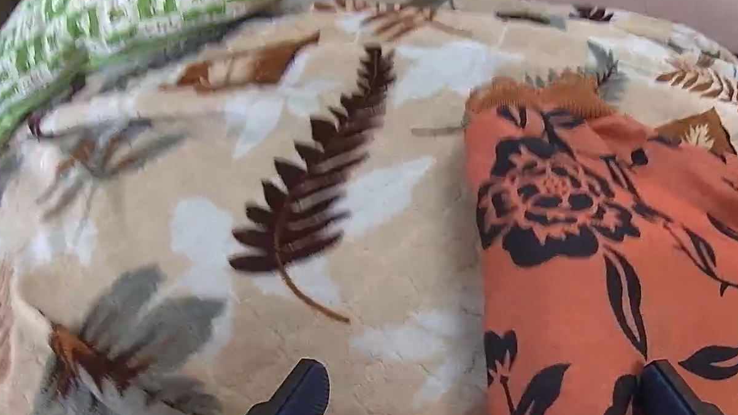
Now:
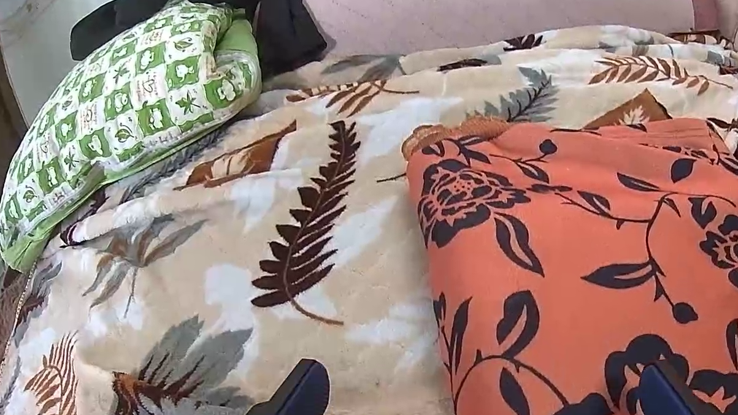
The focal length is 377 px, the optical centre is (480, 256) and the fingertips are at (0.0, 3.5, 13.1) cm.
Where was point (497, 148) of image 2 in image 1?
[588, 137]
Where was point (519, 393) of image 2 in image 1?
out of view
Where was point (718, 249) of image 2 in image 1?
out of view
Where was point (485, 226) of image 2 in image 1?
[592, 264]
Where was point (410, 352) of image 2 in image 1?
[435, 380]
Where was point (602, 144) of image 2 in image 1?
[696, 171]
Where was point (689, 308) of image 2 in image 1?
out of view
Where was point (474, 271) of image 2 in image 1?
[574, 326]
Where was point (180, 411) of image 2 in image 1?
[126, 404]
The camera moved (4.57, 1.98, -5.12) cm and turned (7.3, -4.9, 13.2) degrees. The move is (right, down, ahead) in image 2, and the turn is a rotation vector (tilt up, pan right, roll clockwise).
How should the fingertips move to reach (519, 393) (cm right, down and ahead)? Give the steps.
In image 1: out of view, so can't triangulate
Depth ≈ 12.2 cm
Right of the camera ≈ 1.3 cm
Down from the camera ≈ 4.7 cm
Offset = (right, down, depth) - fingertips = (1.3, 4.7, 12.2) - (0.0, 3.5, 13.1) = (1.3, 1.2, -0.9) cm
If I closed now, would that point be between the fingertips? yes
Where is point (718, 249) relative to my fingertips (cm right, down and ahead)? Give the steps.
In image 1: out of view, so can't triangulate
Depth ≈ 16.8 cm
Right of the camera ≈ 12.4 cm
Down from the camera ≈ -0.3 cm
Offset = (right, down, depth) - fingertips = (12.4, -0.3, 16.8) - (0.0, 3.5, 13.1) = (12.4, -3.8, 3.7) cm
If I closed now, would that point be between the fingertips? no
